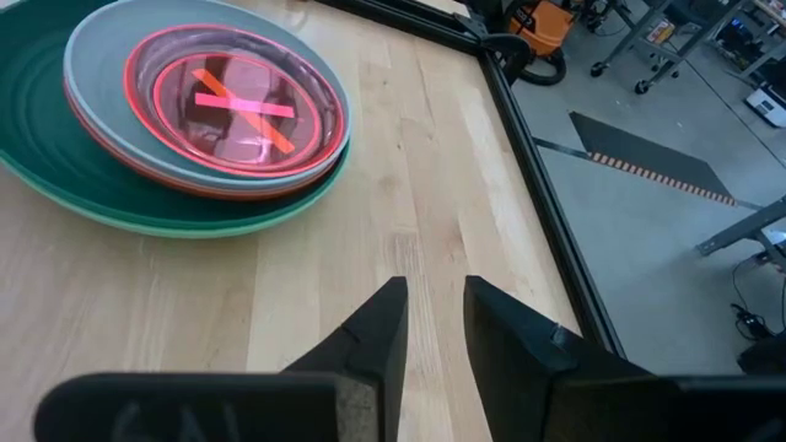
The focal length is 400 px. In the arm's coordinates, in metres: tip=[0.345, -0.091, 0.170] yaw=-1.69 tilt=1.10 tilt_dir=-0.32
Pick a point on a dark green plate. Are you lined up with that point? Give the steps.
Dark green plate: pixel (50, 152)
Going straight down, the gripper lands at: (301, 433)
Offset right in the image ≈ -0.183 m
Offset up in the image ≈ 0.132 m
Image right, in the arm's axes = (cos(yaw), sin(yaw)) = (cos(-1.69), sin(-1.69)) = (-0.119, -0.993)
Image up, in the arm's axes = (-sin(yaw), cos(yaw)) = (0.993, -0.119)
Move = offset right × image right + offset up × image up = -0.183 × (-0.119, -0.993) + 0.132 × (0.993, -0.119) = (0.153, 0.166) m
New position = tip + move = (0.345, -0.091) + (0.153, 0.166) = (0.498, 0.075) m
Length of the move = √(0.153² + 0.166²) = 0.226 m
Lined up (within 0.02 m)? 0.226 ≥ 0.02, so no
